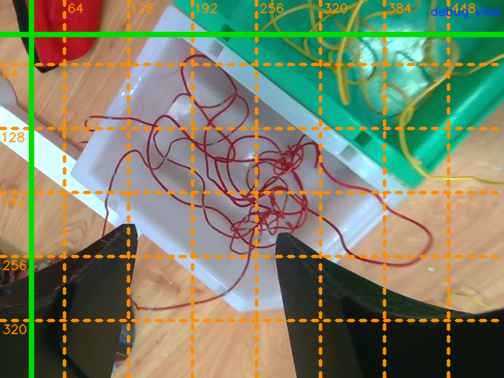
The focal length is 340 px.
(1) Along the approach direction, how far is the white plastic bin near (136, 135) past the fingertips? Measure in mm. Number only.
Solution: 89
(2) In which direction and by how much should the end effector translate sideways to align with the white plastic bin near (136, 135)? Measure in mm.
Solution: left 47
